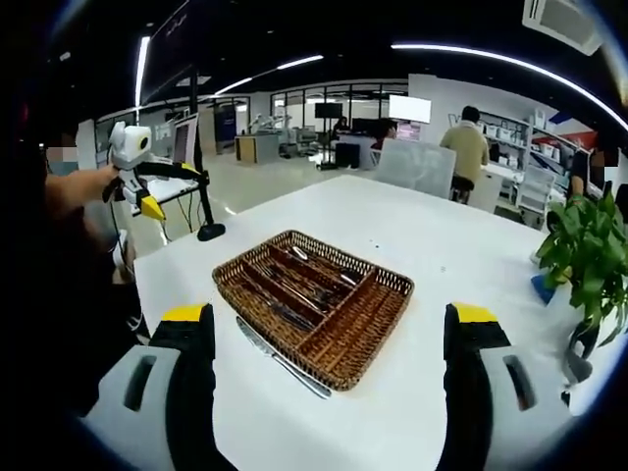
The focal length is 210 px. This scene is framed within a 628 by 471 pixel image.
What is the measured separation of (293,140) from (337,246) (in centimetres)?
564.3

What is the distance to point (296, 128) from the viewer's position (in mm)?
5660

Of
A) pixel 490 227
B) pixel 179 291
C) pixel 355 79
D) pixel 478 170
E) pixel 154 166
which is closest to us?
pixel 154 166

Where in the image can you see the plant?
(589, 245)

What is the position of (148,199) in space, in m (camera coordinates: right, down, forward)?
(-0.262, -0.028, 0.227)

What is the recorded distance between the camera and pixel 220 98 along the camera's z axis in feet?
16.668

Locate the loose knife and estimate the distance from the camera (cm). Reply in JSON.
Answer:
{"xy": [282, 360], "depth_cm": 27.7}

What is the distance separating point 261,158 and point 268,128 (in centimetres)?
108.4

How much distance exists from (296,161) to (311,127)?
1.238m

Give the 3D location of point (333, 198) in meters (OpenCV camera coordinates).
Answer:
(0.038, -0.087, 0.900)

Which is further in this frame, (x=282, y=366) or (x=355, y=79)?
(x=355, y=79)

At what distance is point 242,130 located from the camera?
5.747 meters

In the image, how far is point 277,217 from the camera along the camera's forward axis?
73.7cm

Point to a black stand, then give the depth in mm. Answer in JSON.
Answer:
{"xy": [203, 197], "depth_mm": 809}

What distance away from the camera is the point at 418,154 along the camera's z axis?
103.2 centimetres

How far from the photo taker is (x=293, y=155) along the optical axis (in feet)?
18.924

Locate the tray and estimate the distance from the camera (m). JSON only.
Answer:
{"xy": [405, 285], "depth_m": 0.392}

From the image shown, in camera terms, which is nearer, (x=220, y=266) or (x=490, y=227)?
(x=220, y=266)

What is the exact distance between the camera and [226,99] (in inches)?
204.29

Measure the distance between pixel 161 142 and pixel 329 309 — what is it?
6.599 metres

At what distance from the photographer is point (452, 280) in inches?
17.04
